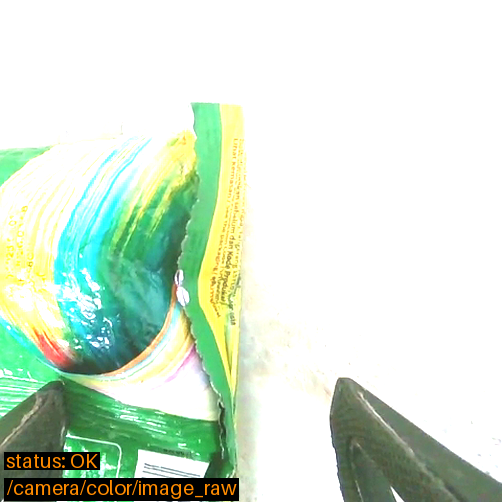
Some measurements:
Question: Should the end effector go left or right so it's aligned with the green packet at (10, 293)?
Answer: Left

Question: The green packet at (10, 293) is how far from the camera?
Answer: 3.4 in

